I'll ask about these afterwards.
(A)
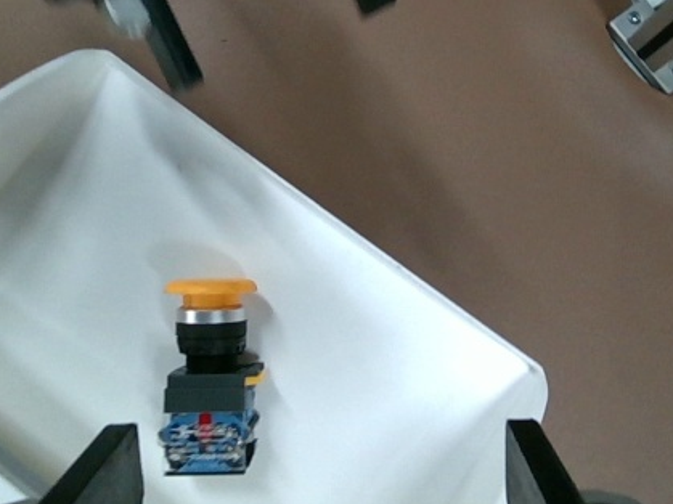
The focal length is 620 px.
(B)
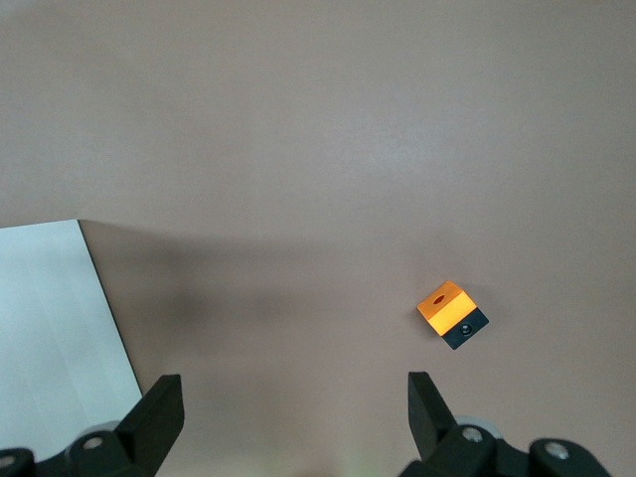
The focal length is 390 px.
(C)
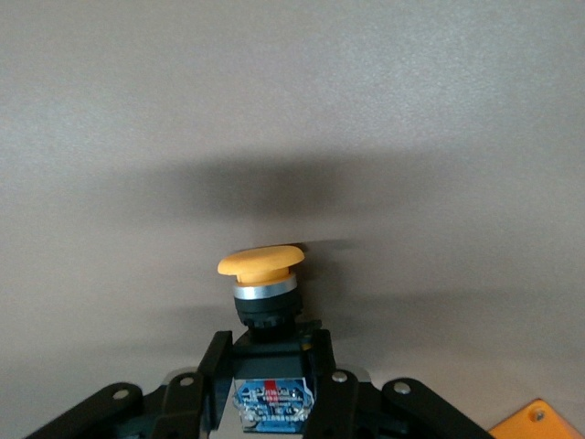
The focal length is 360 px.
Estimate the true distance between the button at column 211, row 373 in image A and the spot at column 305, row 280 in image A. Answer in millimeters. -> 58 mm
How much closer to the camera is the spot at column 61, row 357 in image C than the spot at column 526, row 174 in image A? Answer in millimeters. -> 292 mm
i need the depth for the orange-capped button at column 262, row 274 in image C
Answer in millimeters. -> 149 mm
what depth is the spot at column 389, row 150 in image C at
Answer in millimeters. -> 152 mm
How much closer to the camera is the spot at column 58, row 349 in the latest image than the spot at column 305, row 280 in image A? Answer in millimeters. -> 78 mm
